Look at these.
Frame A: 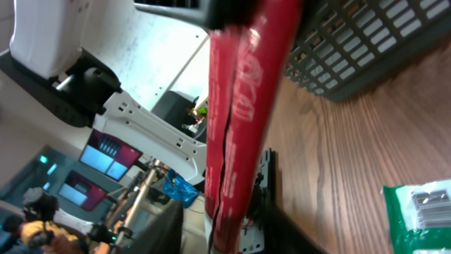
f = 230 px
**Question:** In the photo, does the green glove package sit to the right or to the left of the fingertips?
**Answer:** Right

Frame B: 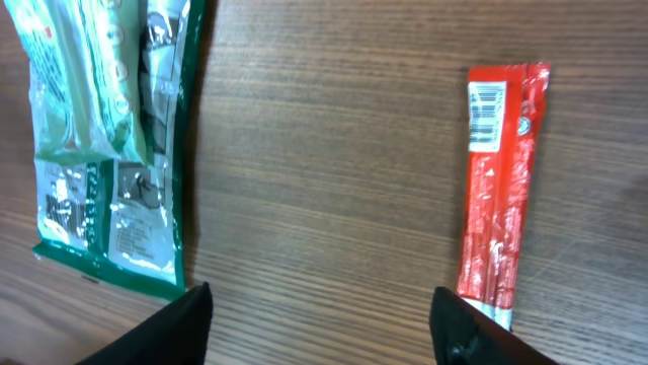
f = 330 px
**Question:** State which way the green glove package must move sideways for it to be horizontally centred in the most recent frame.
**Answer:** Right

